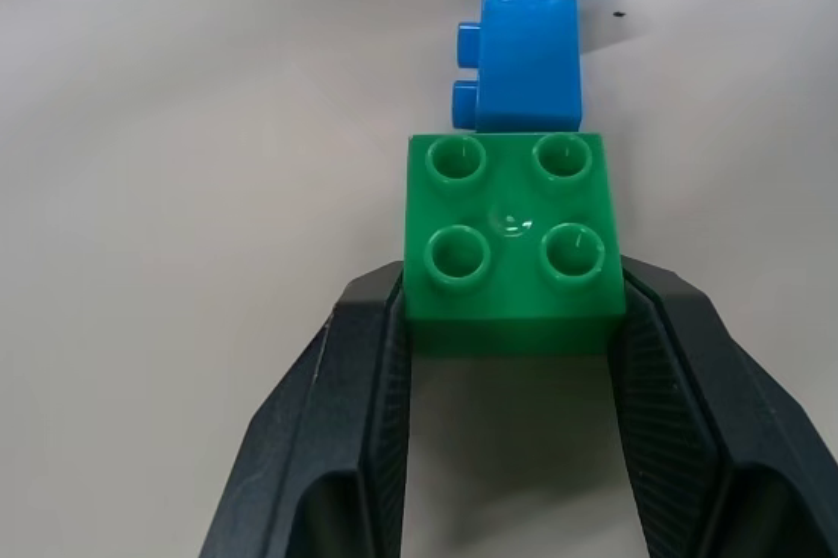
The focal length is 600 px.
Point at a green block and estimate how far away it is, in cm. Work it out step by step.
Position in the image: (510, 235)
Endpoints: (514, 134), (514, 354)
Size in the image = 354 - 134 = 220 px
Actual size ≈ 3.3 cm
Depth = focal length · actual size / size in the image = 600 · 3.3 / 220 = 9.0 cm
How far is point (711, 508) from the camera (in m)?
0.060
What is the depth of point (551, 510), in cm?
8.5
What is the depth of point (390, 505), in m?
0.069
